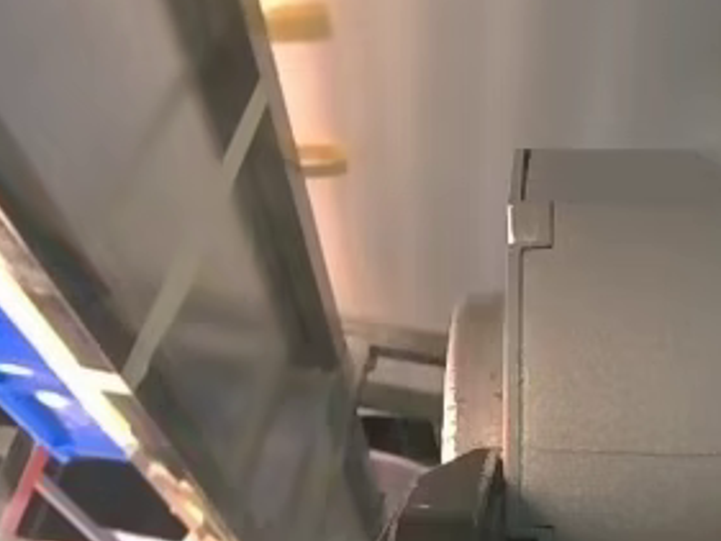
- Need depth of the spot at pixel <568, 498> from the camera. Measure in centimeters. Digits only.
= 8.7
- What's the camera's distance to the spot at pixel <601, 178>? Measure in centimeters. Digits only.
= 11.3
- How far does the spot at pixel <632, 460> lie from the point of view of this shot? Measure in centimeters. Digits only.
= 8.8
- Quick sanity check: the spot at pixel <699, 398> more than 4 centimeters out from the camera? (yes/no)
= yes
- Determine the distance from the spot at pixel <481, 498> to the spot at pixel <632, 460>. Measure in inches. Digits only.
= 0.6
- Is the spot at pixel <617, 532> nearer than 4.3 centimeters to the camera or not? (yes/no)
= no
